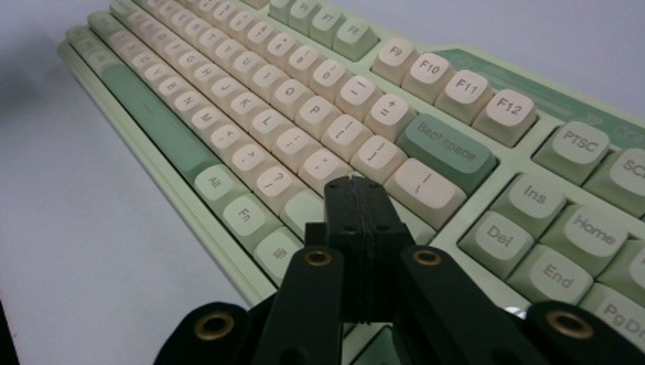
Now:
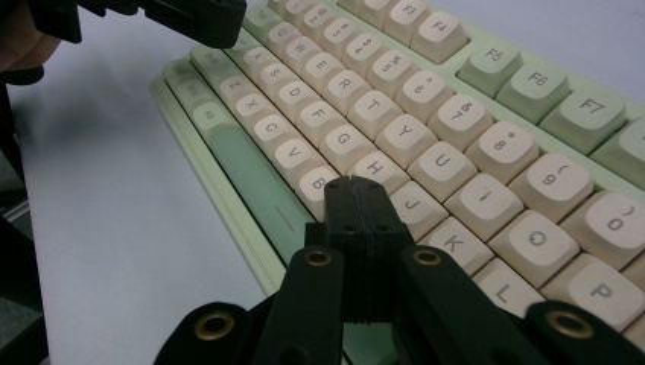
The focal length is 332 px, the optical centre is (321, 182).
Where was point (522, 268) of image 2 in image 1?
[282, 109]
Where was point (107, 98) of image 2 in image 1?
[23, 68]
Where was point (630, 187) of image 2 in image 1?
[346, 60]
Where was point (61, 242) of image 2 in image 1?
out of view
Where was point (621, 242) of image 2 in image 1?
[327, 83]
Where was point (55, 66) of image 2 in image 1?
out of view
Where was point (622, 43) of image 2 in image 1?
out of view
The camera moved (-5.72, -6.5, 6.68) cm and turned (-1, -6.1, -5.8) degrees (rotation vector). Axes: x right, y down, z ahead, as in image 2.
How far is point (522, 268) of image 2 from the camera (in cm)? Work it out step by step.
Match in image 1: (282, 109)
Lens distortion: small
Corrected for the turn = (282, 109) rotated by (1, 6.1, 5.8) degrees = (325, 102)
Disparity in x = 325 - 522 = -197 px
Pixels from centre = 325 - 321 = 4 px
Depth = (focal length * move right - pixels from centre * move ahead) / disparity = (332 * (-5.72) - 4 * 6.68) / (-197) = (-1899.04 - 26.72) / (-197) = -1925.76 / (-197) = 9.8 cm
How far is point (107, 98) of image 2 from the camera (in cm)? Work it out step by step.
Match in image 1: (23, 68)
Lens distortion: small
Corrected for the turn = (23, 68) rotated by (1, 6.1, 5.8) degrees = (92, 45)
Disparity in y = 45 - 98 = -53 px
Pixels from centre = 45 - 182 = -137 px
Depth = (focal length * move down - pixels from centre * move ahead) / disparity = (332 * (-6.5) - (-137) * 6.68) / (-53) = (-2158 - (-915.16)) / (-53) = -1242.84 / (-53) = 23.4 cm
